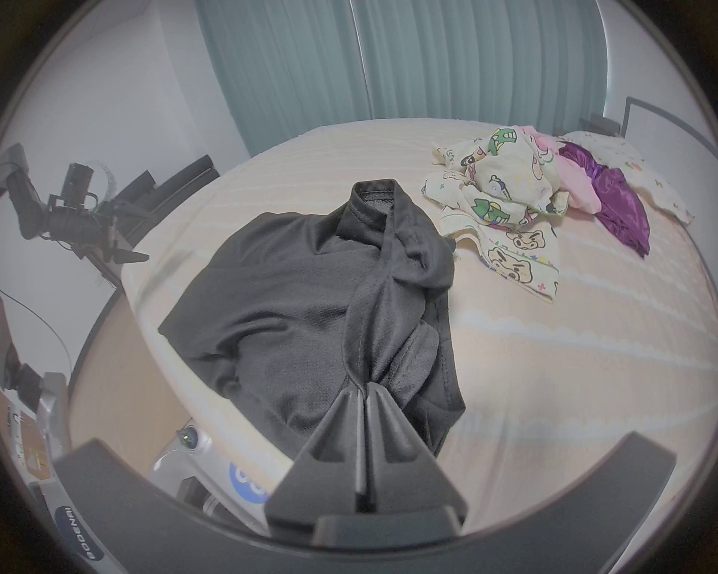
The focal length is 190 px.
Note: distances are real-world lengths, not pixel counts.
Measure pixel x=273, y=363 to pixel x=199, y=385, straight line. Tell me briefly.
Around 10cm, point to point.
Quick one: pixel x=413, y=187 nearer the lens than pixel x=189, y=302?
No
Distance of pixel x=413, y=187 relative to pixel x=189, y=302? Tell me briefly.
Roughly 35cm in a straight line.
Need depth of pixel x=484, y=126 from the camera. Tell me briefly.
It's 63cm away.
